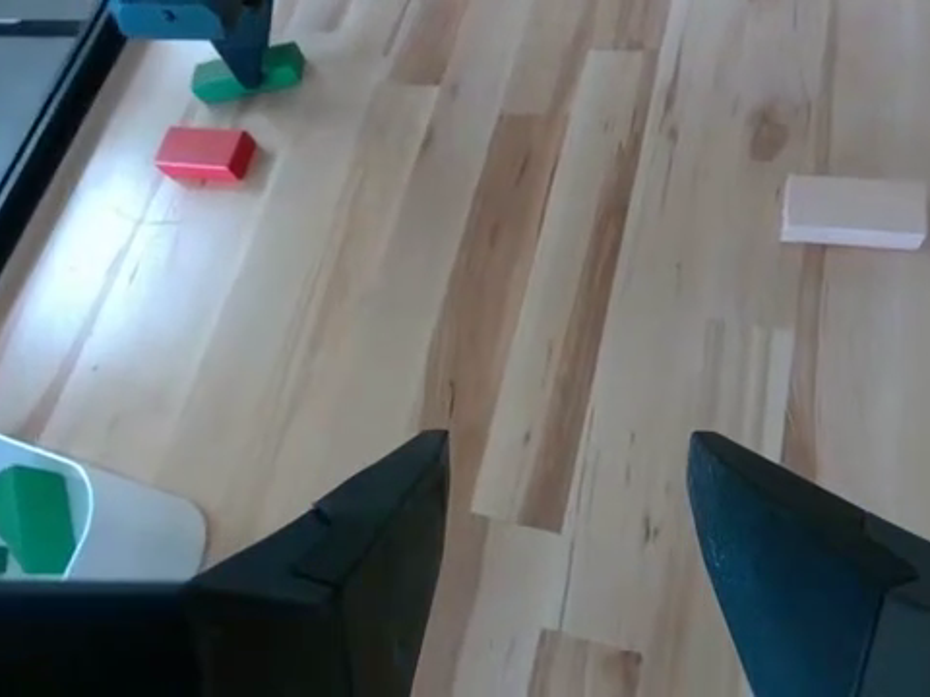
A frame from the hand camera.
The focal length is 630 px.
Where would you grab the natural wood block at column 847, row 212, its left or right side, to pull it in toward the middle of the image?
Left.
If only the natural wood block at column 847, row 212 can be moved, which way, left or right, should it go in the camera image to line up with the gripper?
Left.
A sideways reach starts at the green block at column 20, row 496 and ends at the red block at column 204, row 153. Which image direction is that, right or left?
Right.
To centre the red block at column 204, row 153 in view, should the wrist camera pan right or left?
Left.
